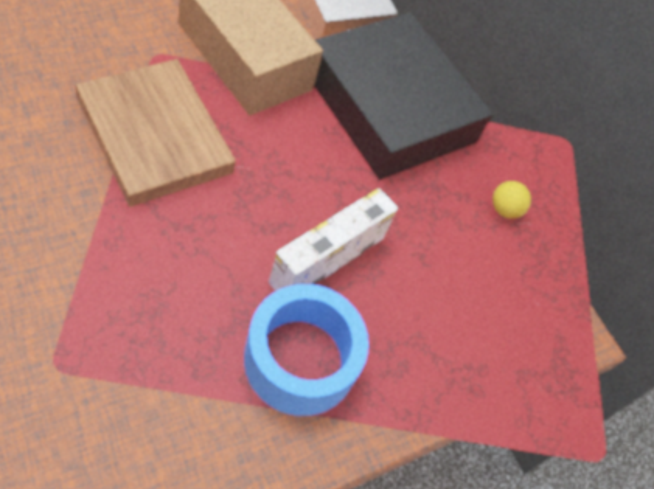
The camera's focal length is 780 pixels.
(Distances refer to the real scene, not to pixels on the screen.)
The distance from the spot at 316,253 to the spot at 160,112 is 237 mm.
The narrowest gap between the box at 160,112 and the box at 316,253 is 121 mm.
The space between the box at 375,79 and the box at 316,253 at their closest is 55 mm.
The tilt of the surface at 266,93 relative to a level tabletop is 90 deg.
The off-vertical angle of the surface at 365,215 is 89 deg.
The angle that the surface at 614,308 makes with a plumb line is 0 deg.
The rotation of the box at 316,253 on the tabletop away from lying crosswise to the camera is 40 deg.
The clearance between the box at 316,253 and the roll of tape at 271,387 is 5 mm.
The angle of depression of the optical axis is 57 deg.
